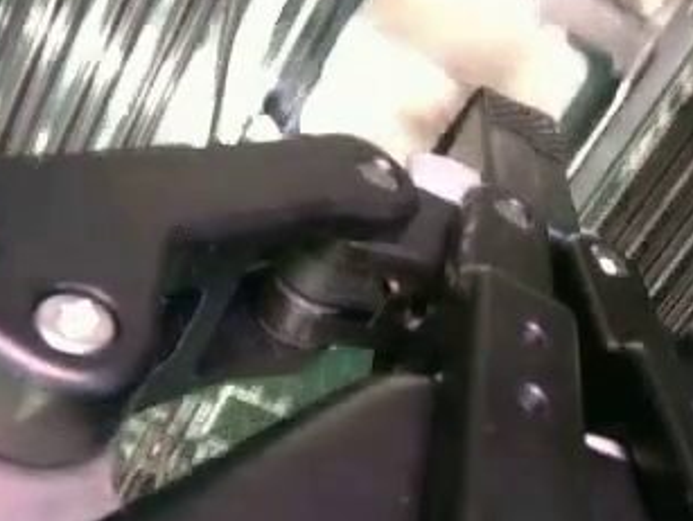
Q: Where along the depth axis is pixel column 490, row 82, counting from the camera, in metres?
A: 0.163 m
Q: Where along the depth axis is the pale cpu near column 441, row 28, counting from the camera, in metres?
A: 0.159 m
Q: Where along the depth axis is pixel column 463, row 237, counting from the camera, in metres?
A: 0.115 m
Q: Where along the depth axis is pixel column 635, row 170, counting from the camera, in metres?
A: 0.177 m
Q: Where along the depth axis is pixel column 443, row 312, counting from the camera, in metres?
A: 0.104 m
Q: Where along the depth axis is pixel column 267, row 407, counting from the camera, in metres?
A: 0.212 m
